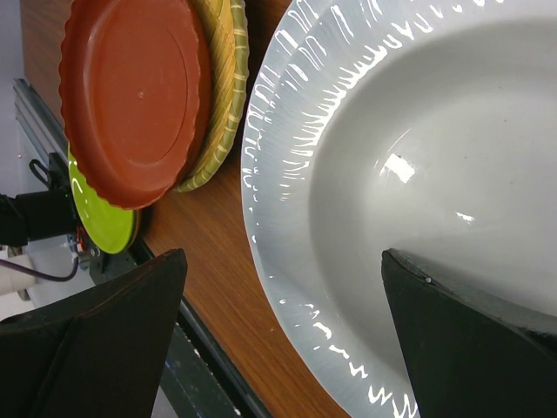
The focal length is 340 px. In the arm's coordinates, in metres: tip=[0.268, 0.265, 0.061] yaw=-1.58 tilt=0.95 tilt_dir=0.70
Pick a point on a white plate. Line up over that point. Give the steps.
White plate: at (401, 125)
Going straight down, the gripper lands at: (297, 250)
Gap right in the image ≈ 0.039 m
Gap up in the image ≈ 0.054 m
Image right, in the arm's axes = (cos(yaw), sin(yaw)) = (cos(-1.58), sin(-1.58)) = (-0.009, -1.000)
Image up, in the arm's axes = (-sin(yaw), cos(yaw)) = (1.000, -0.009)
Move = gap right · image right + gap up · image up = 0.039 · (-0.009, -1.000) + 0.054 · (1.000, -0.009) = (0.054, -0.039) m
Target = tip + move = (0.268, 0.265) + (0.054, -0.039) = (0.322, 0.226) m
Length of the move = √(0.054² + (-0.039)²) = 0.067 m
Lined up to begin with (within 0.02 m)? 0.067 ≥ 0.02, so no
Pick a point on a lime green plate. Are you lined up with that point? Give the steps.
Lime green plate: at (110, 226)
Going straight down, the gripper lands at: (297, 250)
Gap right in the image ≈ -0.283 m
Gap up in the image ≈ -0.042 m, ignoring height (the point only appears above the landing spot because of the viewpoint)
Image right, in the arm's axes = (cos(yaw), sin(yaw)) = (cos(-1.58), sin(-1.58)) = (-0.009, -1.000)
Image up, in the arm's axes = (-sin(yaw), cos(yaw)) = (1.000, -0.009)
Move = gap right · image right + gap up · image up = -0.283 · (-0.009, -1.000) + (-0.042) · (1.000, -0.009) = (-0.039, 0.283) m
Target = tip + move = (0.268, 0.265) + (-0.039, 0.283) = (0.229, 0.548) m
Length of the move = √((-0.039)² + 0.283²) = 0.286 m
Lined up (within 0.02 m)? 0.286 ≥ 0.02, so no
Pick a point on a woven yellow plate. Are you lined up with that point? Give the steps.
Woven yellow plate: at (223, 16)
Going straight down, the gripper lands at: (297, 250)
Gap right in the image ≈ -0.072 m
Gap up in the image ≈ 0.117 m
Image right, in the arm's axes = (cos(yaw), sin(yaw)) = (cos(-1.58), sin(-1.58)) = (-0.009, -1.000)
Image up, in the arm's axes = (-sin(yaw), cos(yaw)) = (1.000, -0.009)
Move = gap right · image right + gap up · image up = -0.072 · (-0.009, -1.000) + 0.117 · (1.000, -0.009) = (0.118, 0.071) m
Target = tip + move = (0.268, 0.265) + (0.118, 0.071) = (0.386, 0.336) m
Length of the move = √(0.118² + 0.071²) = 0.138 m
Lined up (within 0.02 m)? 0.138 ≥ 0.02, so no
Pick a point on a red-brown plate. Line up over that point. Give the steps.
Red-brown plate: at (136, 65)
Going straight down, the gripper lands at: (297, 250)
Gap right in the image ≈ -0.176 m
Gap up in the image ≈ 0.105 m
Image right, in the arm's axes = (cos(yaw), sin(yaw)) = (cos(-1.58), sin(-1.58)) = (-0.009, -1.000)
Image up, in the arm's axes = (-sin(yaw), cos(yaw)) = (1.000, -0.009)
Move = gap right · image right + gap up · image up = -0.176 · (-0.009, -1.000) + 0.105 · (1.000, -0.009) = (0.107, 0.175) m
Target = tip + move = (0.268, 0.265) + (0.107, 0.175) = (0.375, 0.440) m
Length of the move = √(0.107² + 0.175²) = 0.205 m
Lined up to begin with (within 0.02 m)? 0.205 ≥ 0.02, so no
